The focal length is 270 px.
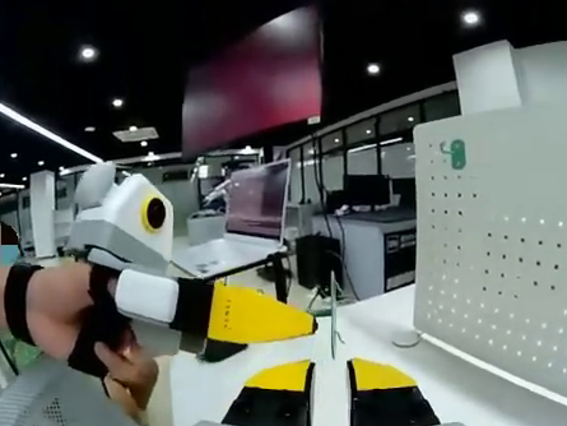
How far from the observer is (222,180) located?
5.13 metres

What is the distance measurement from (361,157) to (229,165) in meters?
2.48

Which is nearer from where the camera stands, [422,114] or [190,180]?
[422,114]

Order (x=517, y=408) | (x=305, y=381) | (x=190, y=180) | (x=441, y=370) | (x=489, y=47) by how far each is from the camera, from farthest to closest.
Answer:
(x=190, y=180) → (x=489, y=47) → (x=441, y=370) → (x=517, y=408) → (x=305, y=381)

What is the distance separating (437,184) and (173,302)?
384 millimetres

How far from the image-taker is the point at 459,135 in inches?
12.15

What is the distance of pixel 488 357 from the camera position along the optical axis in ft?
0.85

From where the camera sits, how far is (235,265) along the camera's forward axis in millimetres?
632

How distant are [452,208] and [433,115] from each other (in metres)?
3.84

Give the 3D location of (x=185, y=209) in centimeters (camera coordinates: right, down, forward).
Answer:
(-210.3, -9.4, 549.2)

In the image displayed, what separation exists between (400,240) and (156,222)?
231.0 cm

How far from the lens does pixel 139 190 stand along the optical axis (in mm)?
166

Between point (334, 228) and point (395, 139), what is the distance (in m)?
2.36

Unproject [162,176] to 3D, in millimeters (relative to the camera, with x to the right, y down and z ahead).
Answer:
(-2749, -843, 5614)

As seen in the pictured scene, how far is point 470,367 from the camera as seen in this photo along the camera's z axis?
27.5cm

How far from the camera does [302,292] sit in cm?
272.4

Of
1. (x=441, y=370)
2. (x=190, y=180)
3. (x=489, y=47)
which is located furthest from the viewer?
(x=190, y=180)

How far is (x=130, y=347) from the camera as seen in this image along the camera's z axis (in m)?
0.14

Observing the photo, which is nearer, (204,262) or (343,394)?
(343,394)

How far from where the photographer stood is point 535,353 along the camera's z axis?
0.617ft

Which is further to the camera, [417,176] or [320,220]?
[320,220]

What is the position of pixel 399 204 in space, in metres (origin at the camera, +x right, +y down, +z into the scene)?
(1.553, -0.128, 3.395)

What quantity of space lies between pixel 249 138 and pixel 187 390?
1.968ft
